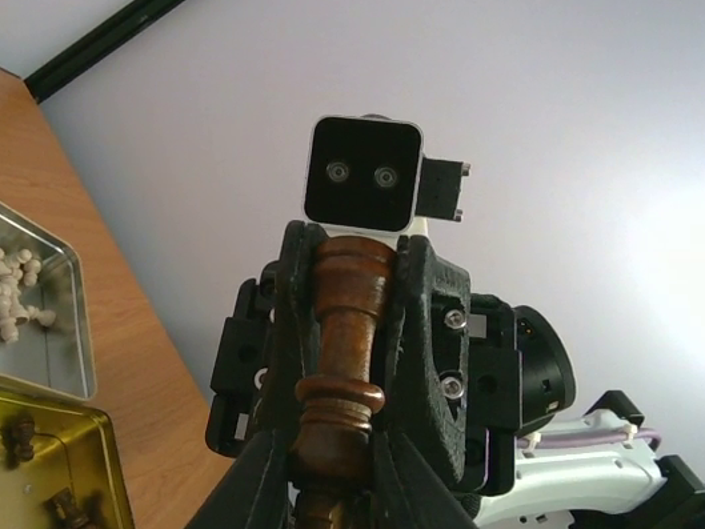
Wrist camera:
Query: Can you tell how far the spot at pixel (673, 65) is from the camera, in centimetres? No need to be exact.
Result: 73 centimetres.
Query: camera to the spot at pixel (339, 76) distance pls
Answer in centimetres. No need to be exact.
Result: 78 centimetres.
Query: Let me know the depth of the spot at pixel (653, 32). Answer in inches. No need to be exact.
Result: 29 inches.
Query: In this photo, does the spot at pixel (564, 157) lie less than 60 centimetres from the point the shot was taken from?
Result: Nope.
